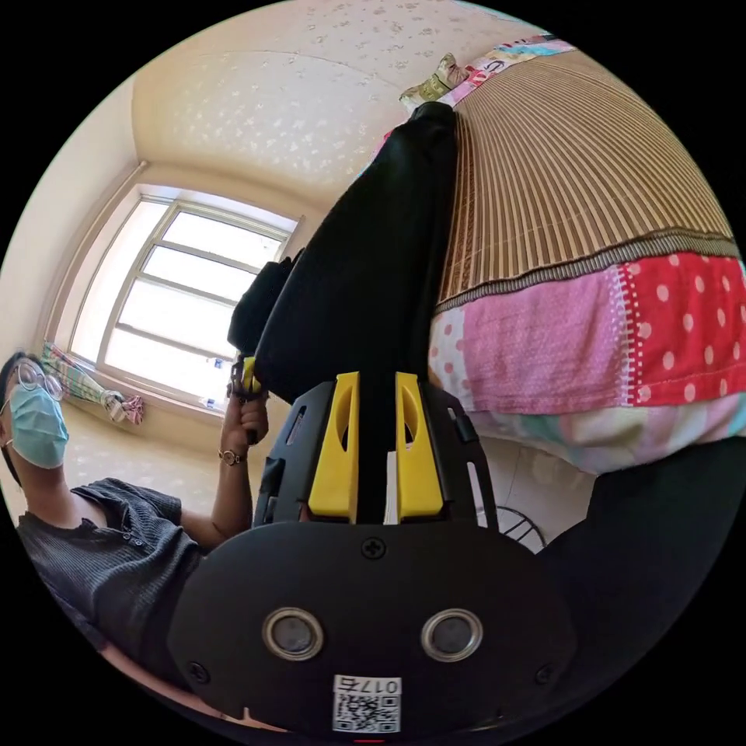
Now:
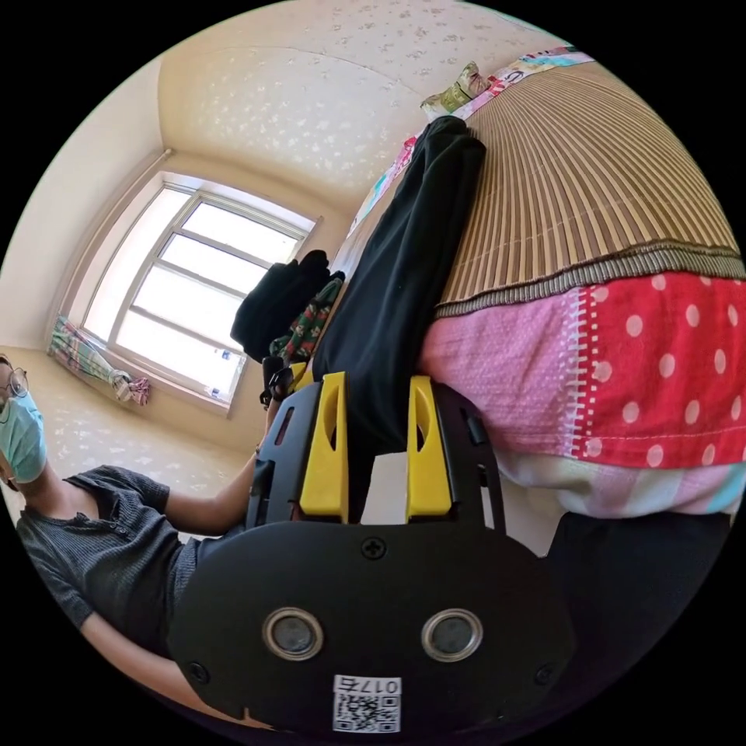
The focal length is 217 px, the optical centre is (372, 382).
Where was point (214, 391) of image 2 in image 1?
[210, 401]
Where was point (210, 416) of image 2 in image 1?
[208, 427]
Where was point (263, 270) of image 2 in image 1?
[250, 274]
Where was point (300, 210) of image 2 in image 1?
[281, 211]
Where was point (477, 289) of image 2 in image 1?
[523, 267]
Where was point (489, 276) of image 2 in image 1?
[533, 255]
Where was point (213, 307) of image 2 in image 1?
[201, 316]
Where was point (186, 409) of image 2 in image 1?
[183, 424]
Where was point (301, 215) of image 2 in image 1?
[283, 216]
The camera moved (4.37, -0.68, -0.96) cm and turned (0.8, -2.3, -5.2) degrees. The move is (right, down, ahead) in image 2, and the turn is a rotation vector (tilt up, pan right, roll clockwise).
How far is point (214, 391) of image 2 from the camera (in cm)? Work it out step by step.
Match in image 1: (210, 401)
Lens distortion: too large to triangulate
Depth by eye ≈ 136.7 cm
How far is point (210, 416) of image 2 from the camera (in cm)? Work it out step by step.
Match in image 1: (208, 427)
Lens distortion: too large to triangulate
Depth by eye ≈ 129.0 cm
